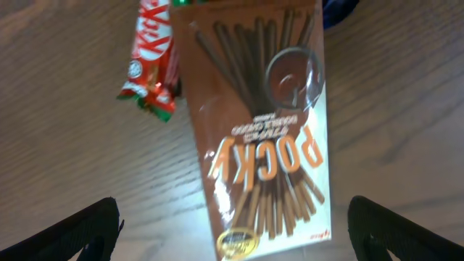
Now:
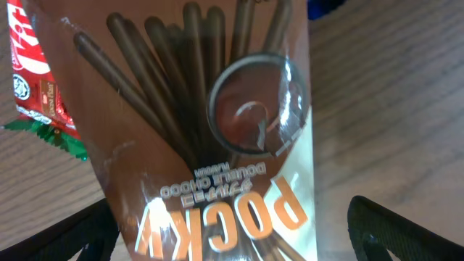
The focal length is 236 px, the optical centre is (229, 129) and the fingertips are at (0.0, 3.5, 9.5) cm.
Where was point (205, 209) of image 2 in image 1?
[258, 145]
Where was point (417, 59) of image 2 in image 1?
[393, 57]
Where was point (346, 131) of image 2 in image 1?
[348, 106]
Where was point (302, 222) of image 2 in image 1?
[320, 163]
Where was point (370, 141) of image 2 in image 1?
[365, 114]
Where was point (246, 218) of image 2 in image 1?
[283, 155]
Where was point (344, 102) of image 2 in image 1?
[345, 86]
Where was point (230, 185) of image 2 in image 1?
[274, 129]
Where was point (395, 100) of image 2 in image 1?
[380, 84]
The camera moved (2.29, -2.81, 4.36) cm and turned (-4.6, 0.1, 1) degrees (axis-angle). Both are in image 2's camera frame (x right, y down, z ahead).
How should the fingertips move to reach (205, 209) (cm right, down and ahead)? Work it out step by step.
Same point in image 1: (258, 145)
Lens distortion: small
Without the rotation = (258, 145) rotated by (4.6, -0.1, -1) degrees = (258, 126)
Shift in y = 126 - 209 = -83 px
Pixels from centre = 126 - 129 = -3 px
Depth = (focal length * move down - pixels from centre * move ahead) / shift = (236 * (-2.81) - (-3) * 4.36) / (-83) = (-663.16 - (-13.08)) / (-83) = -650.08 / (-83) = 7.8 cm
Right of the camera = (x - centre x) * depth / focal length = (205 - 229) * 7.8 / 236 = -0.8 cm
Down from the camera = (y - centre y) * depth / focal length = (209 - 129) * 7.8 / 236 = 2.6 cm
From the fingertips = (right, down, depth) - fingertips = (-0.8, 2.6, 7.8) - (0.0, 3.5, 9.5) = (-0.8, -0.9, -1.7) cm
Between the fingers? maybe
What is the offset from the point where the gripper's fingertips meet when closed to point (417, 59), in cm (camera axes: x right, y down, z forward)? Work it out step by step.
Same point in image 1: (393, 57)
Lens distortion: small
Without the rotation = (393, 57) rotated by (4.6, -0.1, -1) degrees = (396, 33)
Shift in y = 33 - 59 = -26 px
Pixels from centre = 33 - 129 = -96 px
Depth = (focal length * move down - pixels from centre * move ahead) / shift = (236 * (-2.81) - (-96) * 4.36) / (-26) = (-663.16 - (-418.56)) / (-26) = -244.6 / (-26) = 9.4 cm
Right of the camera = (x - centre x) * depth / focal length = (417 - 229) * 9.4 / 236 = 7.5 cm
Down from the camera = (y - centre y) * depth / focal length = (59 - 129) * 9.4 / 236 = -2.8 cm
From the fingertips = (right, down, depth) - fingertips = (7.5, -2.8, 9.4) - (0.0, 3.5, 9.5) = (7.5, -6.3, -0.1) cm
Between the fingers? no
